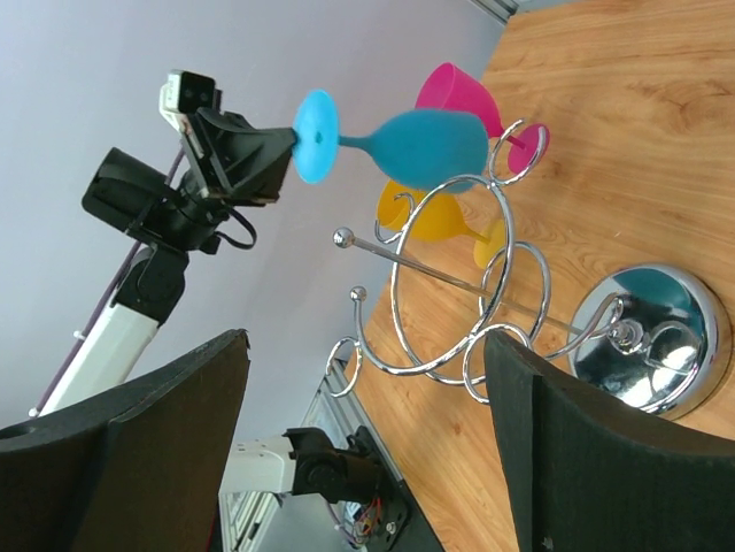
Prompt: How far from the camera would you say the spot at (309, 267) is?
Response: 36.3 inches

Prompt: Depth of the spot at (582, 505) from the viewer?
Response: 2.9 inches

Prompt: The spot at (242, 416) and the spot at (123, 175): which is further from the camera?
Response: the spot at (242, 416)

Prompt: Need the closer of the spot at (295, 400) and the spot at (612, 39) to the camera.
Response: the spot at (612, 39)

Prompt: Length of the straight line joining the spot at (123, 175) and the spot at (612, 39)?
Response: 23.1 inches

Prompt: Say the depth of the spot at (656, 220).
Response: 18.4 inches

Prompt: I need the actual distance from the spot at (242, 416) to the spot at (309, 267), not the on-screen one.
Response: 13.0 inches

